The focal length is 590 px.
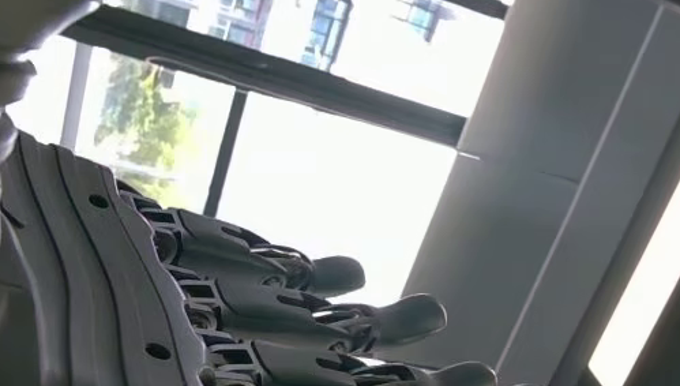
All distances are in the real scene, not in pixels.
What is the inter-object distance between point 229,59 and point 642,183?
136.3cm

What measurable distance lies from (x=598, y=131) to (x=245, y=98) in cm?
113.2

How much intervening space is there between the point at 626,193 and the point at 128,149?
5.348ft

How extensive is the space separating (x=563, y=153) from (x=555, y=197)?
5.69 inches

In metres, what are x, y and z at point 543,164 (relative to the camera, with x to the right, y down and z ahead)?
(0.644, -0.091, 1.794)

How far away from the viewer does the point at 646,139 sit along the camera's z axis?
1.710 meters

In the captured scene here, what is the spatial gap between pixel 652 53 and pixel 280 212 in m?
1.290

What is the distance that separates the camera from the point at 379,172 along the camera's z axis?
1999 millimetres

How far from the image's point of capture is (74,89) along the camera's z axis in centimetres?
198.3

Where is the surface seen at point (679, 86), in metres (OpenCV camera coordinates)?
(1.031, -0.324, 1.660)

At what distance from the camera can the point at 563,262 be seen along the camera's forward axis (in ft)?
6.008

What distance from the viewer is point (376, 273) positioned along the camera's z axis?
2.118m

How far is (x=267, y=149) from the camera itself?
6.484 ft

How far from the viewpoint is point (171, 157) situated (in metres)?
2.042

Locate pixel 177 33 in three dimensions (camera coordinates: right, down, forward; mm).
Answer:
(-496, -496, 1881)

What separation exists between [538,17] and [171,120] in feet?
4.007

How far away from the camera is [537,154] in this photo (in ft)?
5.862

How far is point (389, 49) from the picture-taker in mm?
1918
